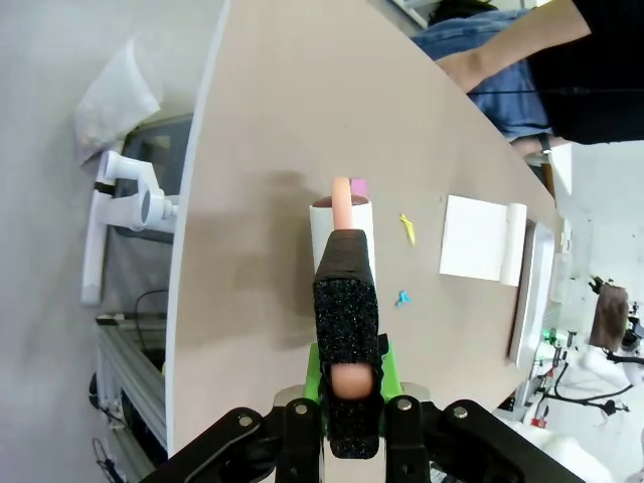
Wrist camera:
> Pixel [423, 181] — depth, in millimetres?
405
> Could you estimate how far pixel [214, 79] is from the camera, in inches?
9
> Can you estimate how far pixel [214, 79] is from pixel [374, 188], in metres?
0.18
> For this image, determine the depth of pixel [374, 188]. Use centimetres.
34
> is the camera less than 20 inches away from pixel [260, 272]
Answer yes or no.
yes
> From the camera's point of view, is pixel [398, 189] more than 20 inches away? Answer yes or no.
no
